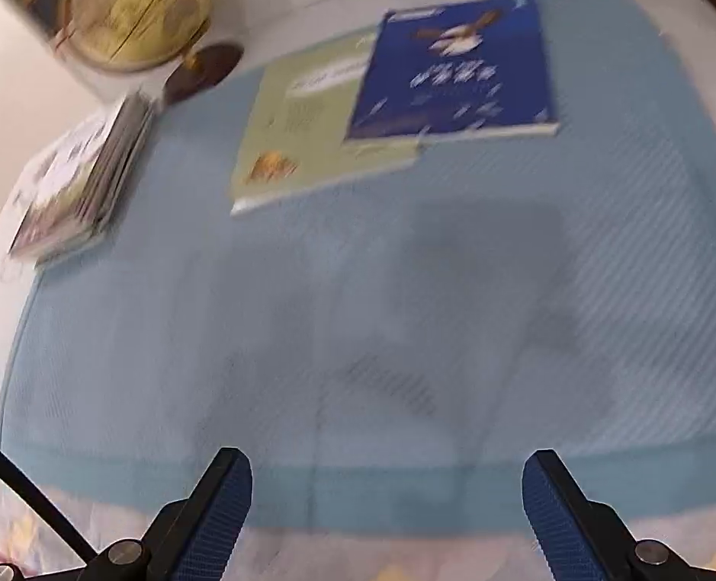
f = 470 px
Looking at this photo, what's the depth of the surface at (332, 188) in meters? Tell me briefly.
From where the picture was taken, the surface at (332, 188) is about 0.332 m away.
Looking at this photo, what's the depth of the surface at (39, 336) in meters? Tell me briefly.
From where the picture was taken, the surface at (39, 336) is about 0.429 m away.
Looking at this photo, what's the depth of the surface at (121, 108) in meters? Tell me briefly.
From where the picture was taken, the surface at (121, 108) is about 0.505 m away.
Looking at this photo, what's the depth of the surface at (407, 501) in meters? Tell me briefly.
From where the picture was taken, the surface at (407, 501) is about 0.211 m away.
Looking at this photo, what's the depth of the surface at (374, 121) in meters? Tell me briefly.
From where the picture was taken, the surface at (374, 121) is about 0.348 m away.
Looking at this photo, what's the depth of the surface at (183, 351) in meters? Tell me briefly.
From where the picture was taken, the surface at (183, 351) is about 0.319 m away.
